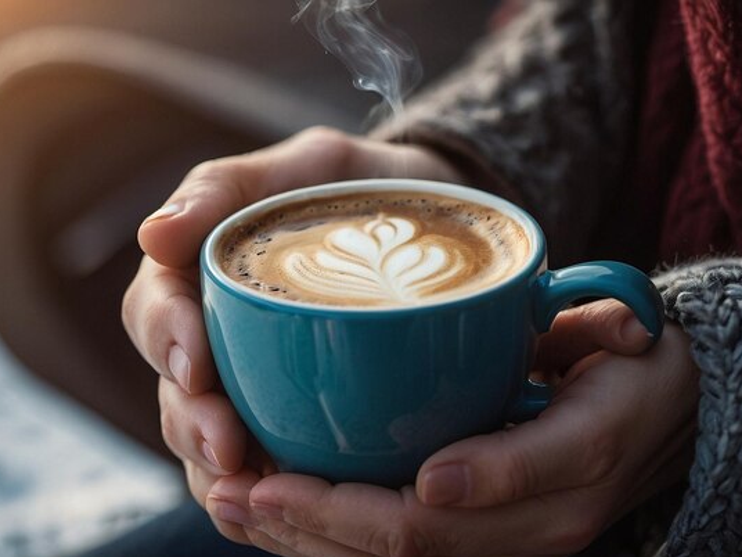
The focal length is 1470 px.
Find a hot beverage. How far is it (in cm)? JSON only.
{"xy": [375, 250], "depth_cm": 43.9}
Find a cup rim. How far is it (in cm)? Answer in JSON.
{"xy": [368, 186], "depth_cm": 46.5}
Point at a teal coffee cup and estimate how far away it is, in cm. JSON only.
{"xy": [388, 320], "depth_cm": 38.0}
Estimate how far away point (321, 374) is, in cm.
38.8
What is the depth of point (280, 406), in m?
0.40
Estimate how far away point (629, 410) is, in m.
0.41
